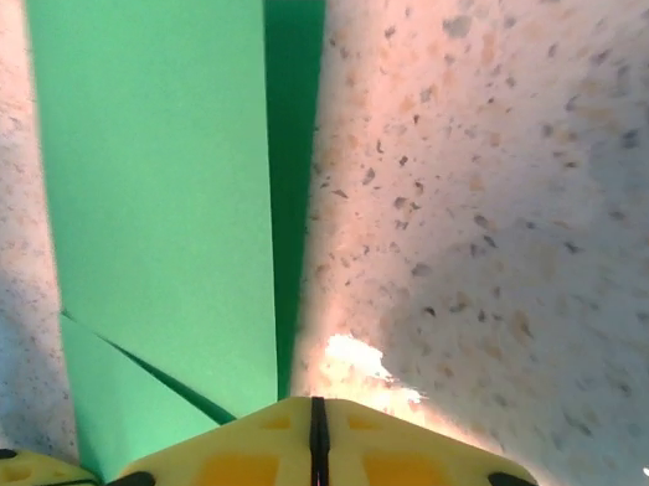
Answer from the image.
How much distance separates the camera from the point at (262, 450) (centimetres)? 6.9 centimetres
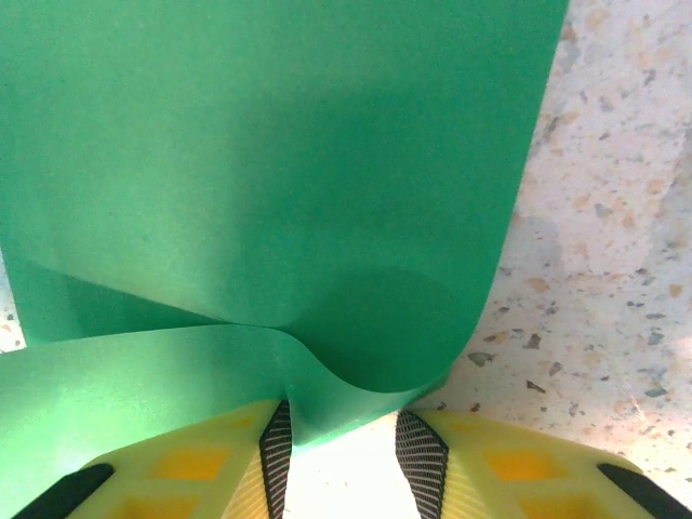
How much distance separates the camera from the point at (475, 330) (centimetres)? 7.8 centimetres
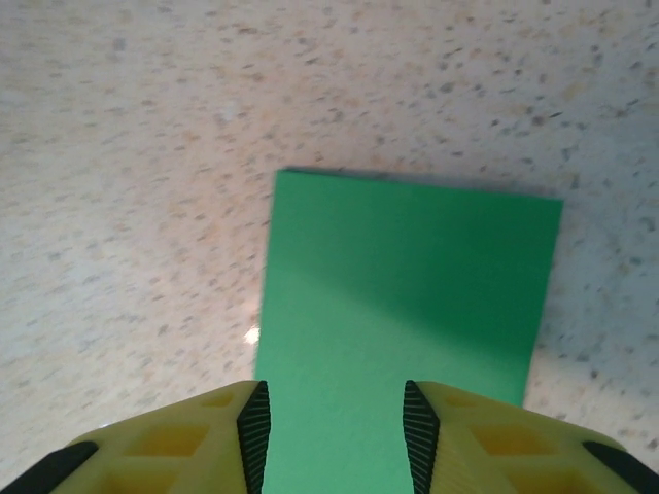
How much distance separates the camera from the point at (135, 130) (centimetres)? 17.3 centimetres
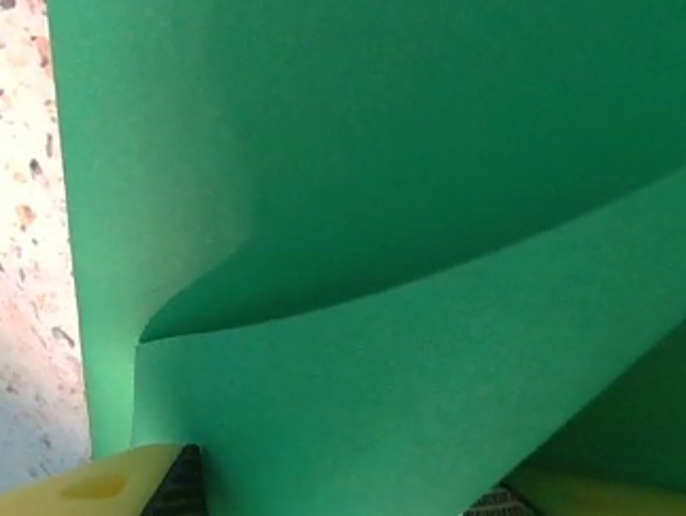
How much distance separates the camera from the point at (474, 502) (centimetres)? 8.2 centimetres
